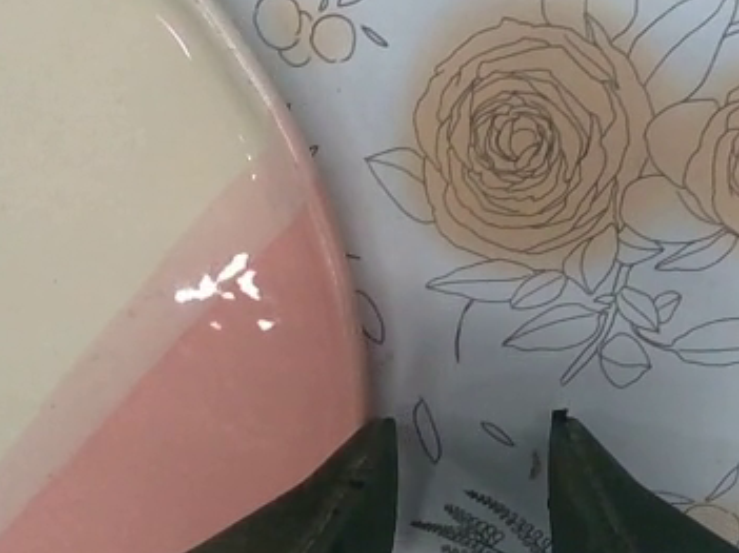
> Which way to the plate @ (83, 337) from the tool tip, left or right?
It's left for the plate @ (83, 337).
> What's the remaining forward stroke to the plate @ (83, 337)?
It's 0.02 m.
